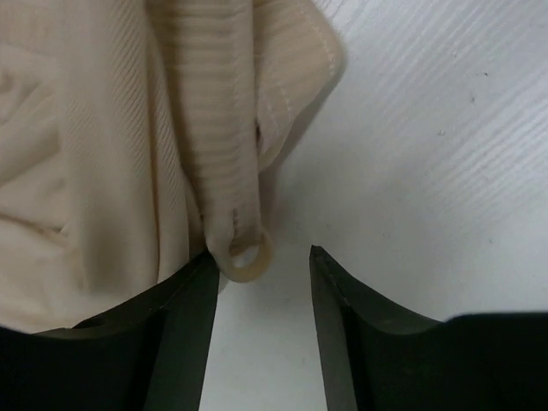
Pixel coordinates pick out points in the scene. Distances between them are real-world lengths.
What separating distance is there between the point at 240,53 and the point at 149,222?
0.066 metres

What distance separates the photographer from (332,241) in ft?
0.489

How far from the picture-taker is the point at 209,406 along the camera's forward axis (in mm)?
222

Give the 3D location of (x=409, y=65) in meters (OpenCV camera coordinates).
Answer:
(0.045, -0.047, 0.115)

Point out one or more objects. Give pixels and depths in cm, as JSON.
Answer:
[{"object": "rolled hem", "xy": [243, 246], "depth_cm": 13.9}]

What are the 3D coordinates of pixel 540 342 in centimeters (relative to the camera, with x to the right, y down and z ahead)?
(2.4, 1.3, 3.1)

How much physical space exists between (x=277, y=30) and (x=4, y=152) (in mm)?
133

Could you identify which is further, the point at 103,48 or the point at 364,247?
the point at 364,247

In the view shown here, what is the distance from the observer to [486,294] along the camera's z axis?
0.459ft

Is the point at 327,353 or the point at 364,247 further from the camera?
the point at 364,247

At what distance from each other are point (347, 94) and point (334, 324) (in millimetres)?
79

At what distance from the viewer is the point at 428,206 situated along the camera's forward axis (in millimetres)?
132

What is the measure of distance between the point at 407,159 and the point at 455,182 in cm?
1.9

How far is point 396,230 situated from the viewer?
139mm

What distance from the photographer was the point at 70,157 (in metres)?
0.127

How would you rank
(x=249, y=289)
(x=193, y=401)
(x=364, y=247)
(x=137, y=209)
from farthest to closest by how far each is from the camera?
(x=249, y=289) > (x=364, y=247) > (x=137, y=209) > (x=193, y=401)

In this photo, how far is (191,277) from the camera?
107 mm

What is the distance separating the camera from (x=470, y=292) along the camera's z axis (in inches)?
5.58
